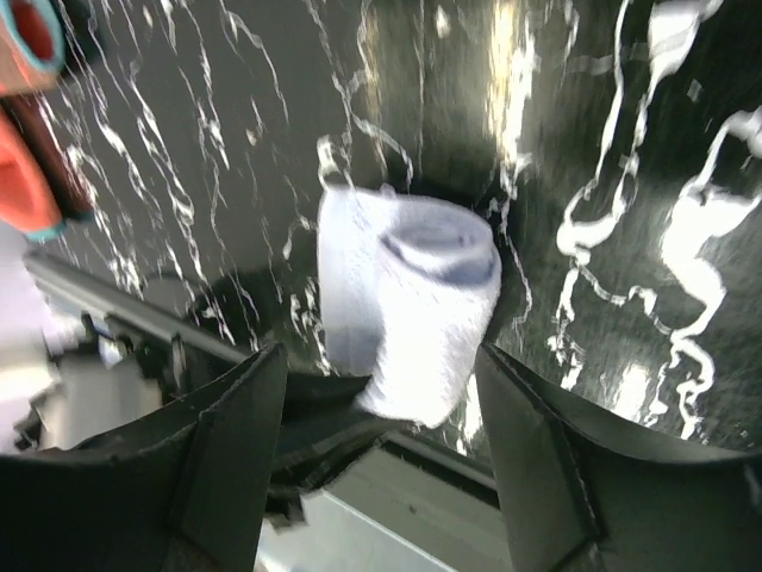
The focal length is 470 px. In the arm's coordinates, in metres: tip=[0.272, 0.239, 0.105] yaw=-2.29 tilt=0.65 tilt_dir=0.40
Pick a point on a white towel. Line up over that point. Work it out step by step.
White towel: at (408, 265)
Where the gripper would land: (450, 281)
Gap right in the image ≈ -0.017 m
Gap up in the image ≈ 0.004 m
Image right, in the arm's axes = (cos(yaw), sin(yaw)) = (cos(-2.29), sin(-2.29)) = (-0.659, -0.752)
Image up, in the arm's axes = (-sin(yaw), cos(yaw)) = (0.752, -0.659)
Move = gap right × image right + gap up × image up = -0.017 × (-0.659, -0.752) + 0.004 × (0.752, -0.659) = (0.014, 0.010) m
New position = tip + move = (0.272, 0.239) + (0.014, 0.010) = (0.286, 0.249) m
Length of the move = √(0.014² + 0.010²) = 0.017 m
Lined up before moving (within 0.02 m)? 0.017 < 0.02, so yes
